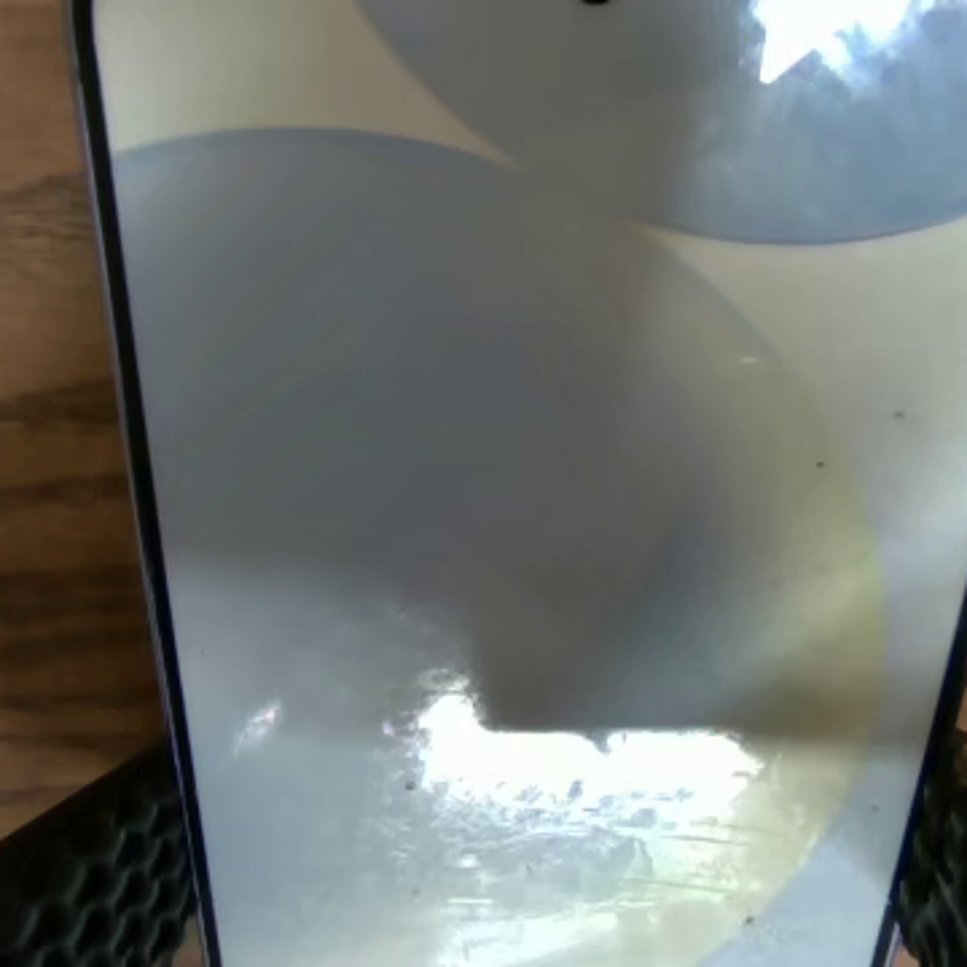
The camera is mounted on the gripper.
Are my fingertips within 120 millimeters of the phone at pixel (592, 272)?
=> Yes.
